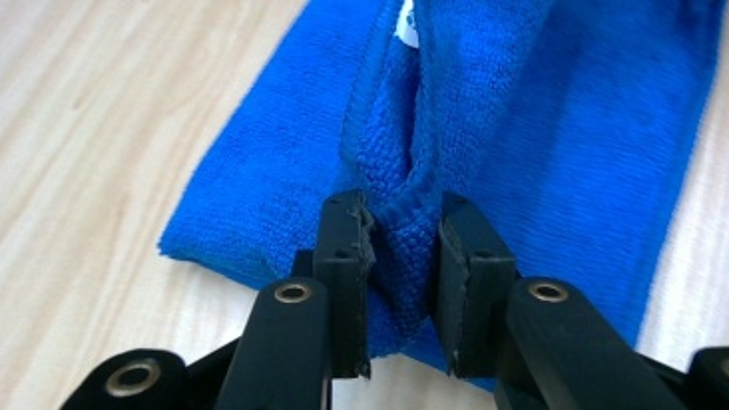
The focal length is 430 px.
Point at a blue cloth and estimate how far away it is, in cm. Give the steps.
Position in the image: (530, 114)
Endpoints: (192, 182), (682, 182)
Size in the image = 682 - 192 = 490 px
Physical size ≈ 17.2 cm
Depth = focal length * physical size / size in the image = 430 * 17.2 / 490 = 15.1 cm
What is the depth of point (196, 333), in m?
0.156
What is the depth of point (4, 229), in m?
0.201
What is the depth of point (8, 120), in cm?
23.3
